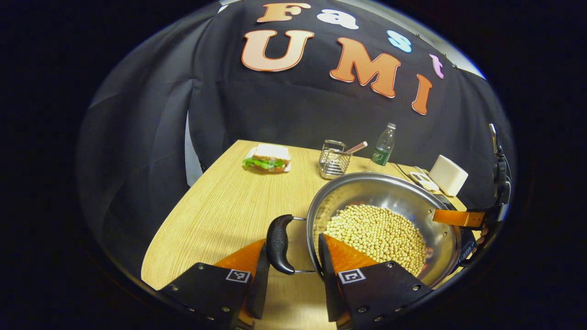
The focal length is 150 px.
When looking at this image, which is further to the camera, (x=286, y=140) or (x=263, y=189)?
(x=286, y=140)

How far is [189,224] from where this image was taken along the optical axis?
17.9 centimetres

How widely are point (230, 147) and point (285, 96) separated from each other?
344 millimetres

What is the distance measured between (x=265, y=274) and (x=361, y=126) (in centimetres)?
73.6

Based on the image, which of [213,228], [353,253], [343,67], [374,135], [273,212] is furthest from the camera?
[374,135]

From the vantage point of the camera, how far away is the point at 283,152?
427mm

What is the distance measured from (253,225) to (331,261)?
0.561ft

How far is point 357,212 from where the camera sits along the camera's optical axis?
0.226 m

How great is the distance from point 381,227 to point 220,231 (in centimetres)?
26.9

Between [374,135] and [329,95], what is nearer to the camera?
[329,95]

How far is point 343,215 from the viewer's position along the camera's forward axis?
0.221 meters

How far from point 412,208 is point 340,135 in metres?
0.532

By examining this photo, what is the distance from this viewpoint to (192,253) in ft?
0.436

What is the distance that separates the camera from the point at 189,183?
1.946ft

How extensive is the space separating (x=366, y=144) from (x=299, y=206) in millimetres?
238

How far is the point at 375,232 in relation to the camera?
188 mm

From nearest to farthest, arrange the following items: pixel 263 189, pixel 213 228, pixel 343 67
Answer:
1. pixel 213 228
2. pixel 263 189
3. pixel 343 67

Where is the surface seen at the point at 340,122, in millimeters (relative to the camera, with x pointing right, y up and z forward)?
(222, 237, 631)

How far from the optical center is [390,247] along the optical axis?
5.99 inches

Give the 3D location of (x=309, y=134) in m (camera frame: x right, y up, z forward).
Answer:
(0.078, 0.176, 0.670)

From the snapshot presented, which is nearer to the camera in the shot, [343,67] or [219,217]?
[219,217]

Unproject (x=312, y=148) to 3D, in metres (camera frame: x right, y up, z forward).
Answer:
(0.097, 0.105, 0.712)

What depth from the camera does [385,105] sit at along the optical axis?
1.834 ft
